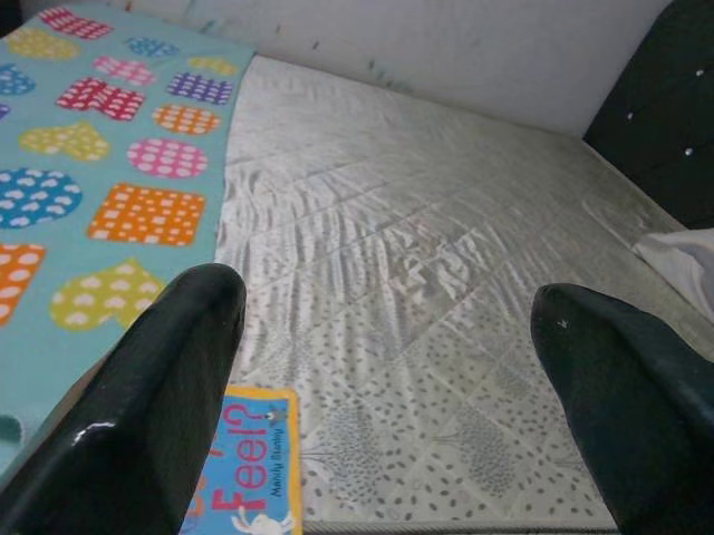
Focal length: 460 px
Measured from the camera, pixel x=589, y=216 sits behind pixel x=68, y=366 by 0.69 m.
In this image, the depth of the book at x=248, y=468 is roughly 0.39 m.
Between pixel x=208, y=120 and pixel x=625, y=246, the more distant from the lens is pixel x=625, y=246.
Relative to the camera, pixel x=536, y=239 sits at a depth of 0.92 m.
